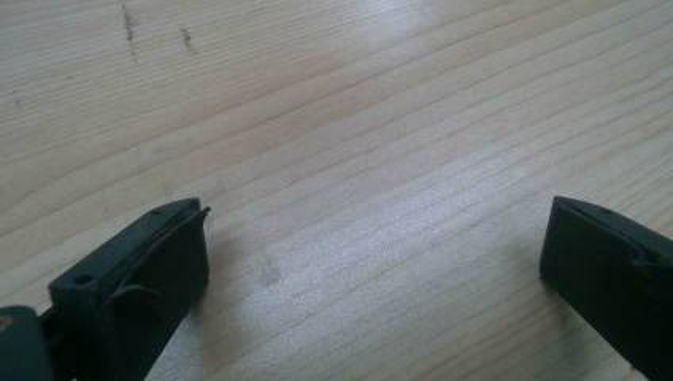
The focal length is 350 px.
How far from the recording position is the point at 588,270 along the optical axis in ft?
0.244

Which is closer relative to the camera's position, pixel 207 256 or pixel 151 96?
pixel 207 256

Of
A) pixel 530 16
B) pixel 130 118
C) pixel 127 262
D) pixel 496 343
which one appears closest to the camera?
pixel 127 262

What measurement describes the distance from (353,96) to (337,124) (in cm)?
1.4

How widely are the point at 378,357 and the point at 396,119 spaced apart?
7.6cm

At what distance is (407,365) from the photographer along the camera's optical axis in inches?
3.50

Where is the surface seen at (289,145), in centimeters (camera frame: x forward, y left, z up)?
(11.6, 1.6, 1.5)

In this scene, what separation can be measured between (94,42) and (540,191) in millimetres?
176

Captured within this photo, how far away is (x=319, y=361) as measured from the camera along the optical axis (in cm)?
8.9

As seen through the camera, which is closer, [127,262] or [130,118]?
[127,262]

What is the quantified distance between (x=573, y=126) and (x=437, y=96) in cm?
4.9

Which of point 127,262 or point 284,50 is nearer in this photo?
point 127,262

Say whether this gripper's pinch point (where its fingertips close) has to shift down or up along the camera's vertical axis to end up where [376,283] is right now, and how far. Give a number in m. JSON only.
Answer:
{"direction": "down", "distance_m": 0.019}

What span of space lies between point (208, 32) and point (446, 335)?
140 mm

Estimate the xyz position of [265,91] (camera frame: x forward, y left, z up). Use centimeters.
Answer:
(12.6, 2.6, 3.6)

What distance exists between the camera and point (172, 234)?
7.2 centimetres

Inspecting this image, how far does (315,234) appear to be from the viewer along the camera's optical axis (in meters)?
0.104

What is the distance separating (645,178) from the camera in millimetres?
112

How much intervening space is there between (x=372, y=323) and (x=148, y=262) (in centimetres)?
5.8

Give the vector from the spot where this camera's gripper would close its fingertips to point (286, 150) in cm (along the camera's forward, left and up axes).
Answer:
(0.2, 2.6, 2.1)

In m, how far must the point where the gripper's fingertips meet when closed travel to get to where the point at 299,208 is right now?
0.022

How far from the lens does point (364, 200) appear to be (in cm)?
10.8

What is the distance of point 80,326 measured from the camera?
55mm

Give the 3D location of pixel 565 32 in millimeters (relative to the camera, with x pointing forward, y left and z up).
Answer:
(139, -93, 65)

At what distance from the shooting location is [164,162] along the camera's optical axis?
0.373 feet

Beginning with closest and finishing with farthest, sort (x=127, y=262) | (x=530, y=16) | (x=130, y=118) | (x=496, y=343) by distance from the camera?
(x=127, y=262)
(x=496, y=343)
(x=130, y=118)
(x=530, y=16)

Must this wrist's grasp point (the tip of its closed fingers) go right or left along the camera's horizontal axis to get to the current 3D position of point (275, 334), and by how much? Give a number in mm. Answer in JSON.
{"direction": "left", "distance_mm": 26}
